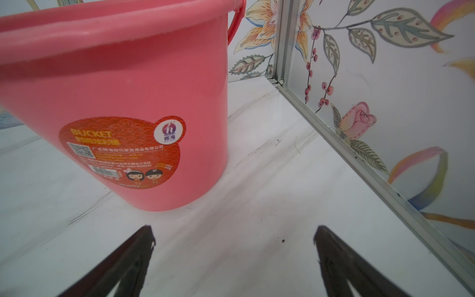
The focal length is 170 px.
How far forward of the tool tip is the pink bucket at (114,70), along the tool axis in cm?

About 2.7 cm

What left/right and up/down correction puts the pink bucket dead ahead of the jaws in cm?

Left by 6.0 cm; up by 8.1 cm

